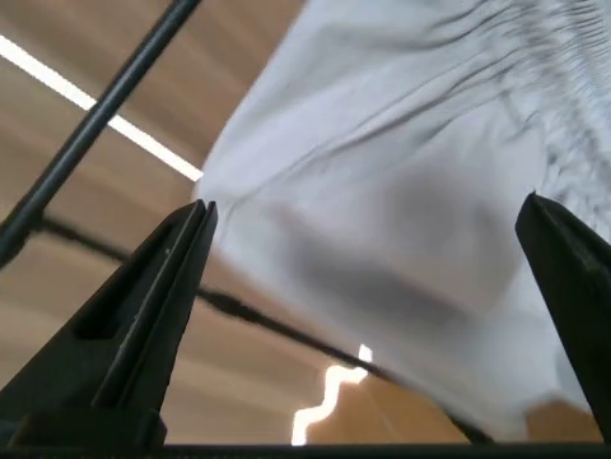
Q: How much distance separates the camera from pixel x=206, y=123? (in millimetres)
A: Estimated at 785 millimetres.
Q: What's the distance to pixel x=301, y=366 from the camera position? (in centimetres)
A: Roughly 128.2 centimetres.
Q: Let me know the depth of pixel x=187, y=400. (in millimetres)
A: Close to 1107 millimetres.
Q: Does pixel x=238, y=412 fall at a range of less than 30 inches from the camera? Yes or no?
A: no
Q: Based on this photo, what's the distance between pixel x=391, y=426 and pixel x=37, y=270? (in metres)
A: Close to 0.977 metres.
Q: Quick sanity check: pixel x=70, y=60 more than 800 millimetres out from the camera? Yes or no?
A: no
